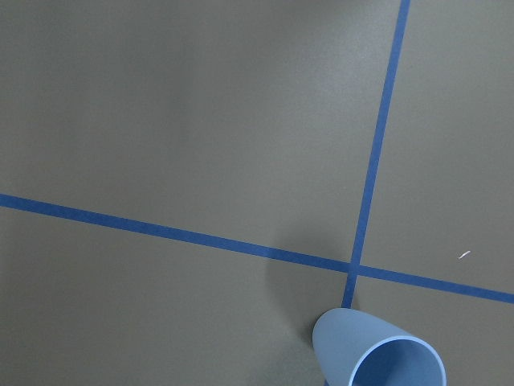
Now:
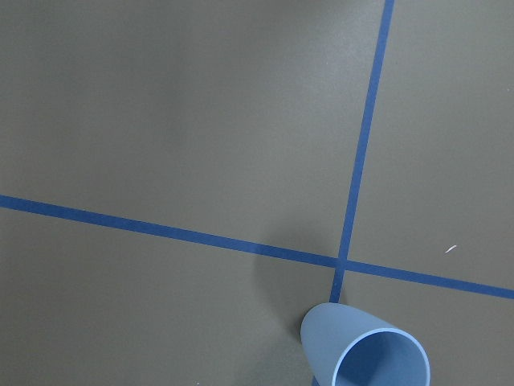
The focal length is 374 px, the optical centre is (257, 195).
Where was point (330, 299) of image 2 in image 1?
[342, 304]
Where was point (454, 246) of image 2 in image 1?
[468, 252]
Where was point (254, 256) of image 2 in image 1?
[267, 260]
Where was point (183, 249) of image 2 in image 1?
[195, 252]
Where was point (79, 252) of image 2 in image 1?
[92, 254]
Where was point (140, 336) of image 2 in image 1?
[152, 339]
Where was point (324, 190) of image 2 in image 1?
[337, 195]
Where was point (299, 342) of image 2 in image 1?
[311, 347]
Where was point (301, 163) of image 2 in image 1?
[314, 167]
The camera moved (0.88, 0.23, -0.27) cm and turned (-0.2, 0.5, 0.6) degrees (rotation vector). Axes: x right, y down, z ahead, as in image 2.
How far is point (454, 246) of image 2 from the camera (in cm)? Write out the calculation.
In image 1: (468, 252)
Lens distortion: small
With the camera's turn undone = (468, 252) rotated by (0.2, -0.5, -0.6) degrees = (464, 248)
Disparity in x = 464 - 454 = 10 px
Pixels from centre = 464 - 257 = 207 px
Depth = (focal length * move right - pixels from centre * move ahead) / disparity = (374 * 0.88 - 207 * (-0.27)) / 10 = (329.12 - (-55.89)) / 10 = 385.01 / 10 = 38.5 cm
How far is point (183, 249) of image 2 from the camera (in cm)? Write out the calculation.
In image 1: (195, 252)
Lens distortion: small
With the camera's turn undone = (195, 252) rotated by (0.2, -0.5, -0.6) degrees = (192, 251)
Disparity in x = 192 - 183 = 9 px, too small to triangulate
Depth by eye ~ 34.0 cm
